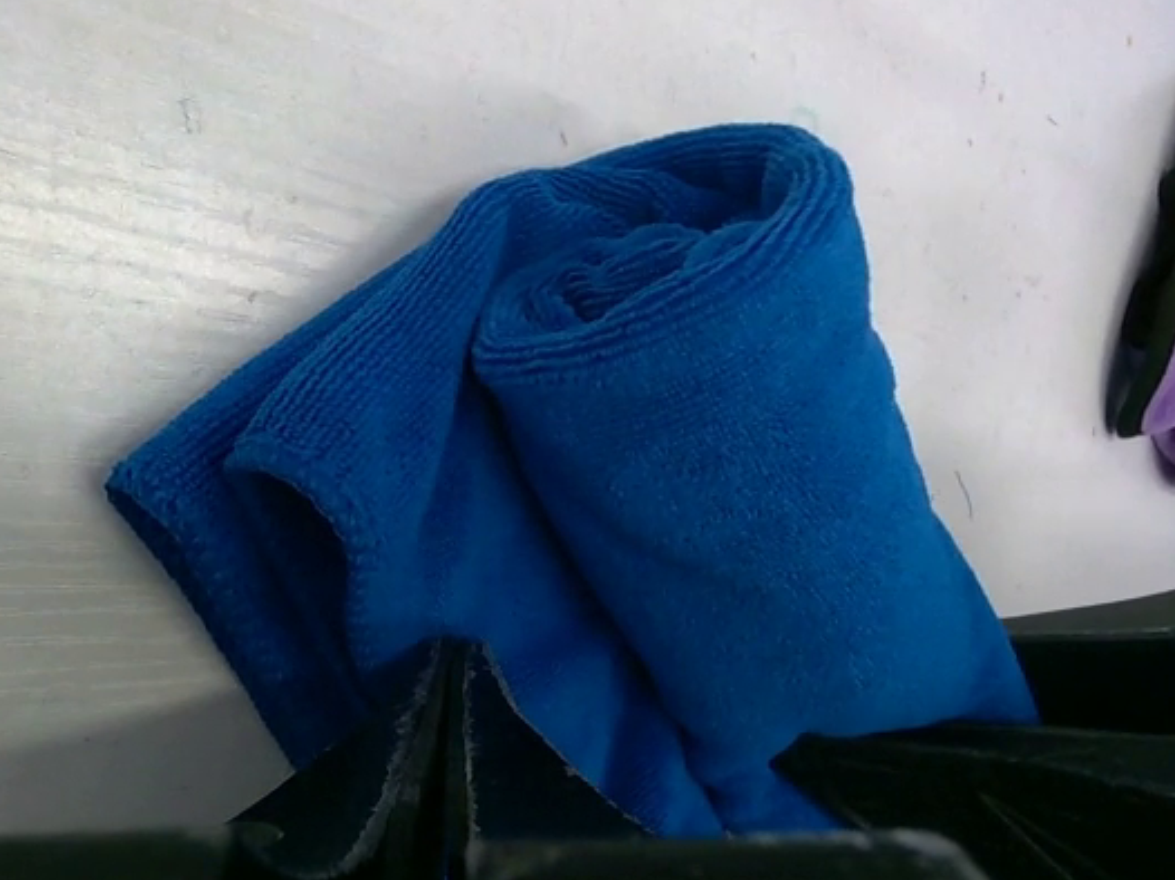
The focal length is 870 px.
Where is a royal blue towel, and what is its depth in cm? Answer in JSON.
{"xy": [595, 438], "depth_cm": 13.0}
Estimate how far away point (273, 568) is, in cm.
12.9
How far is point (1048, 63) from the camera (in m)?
0.31
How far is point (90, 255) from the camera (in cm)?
11.4
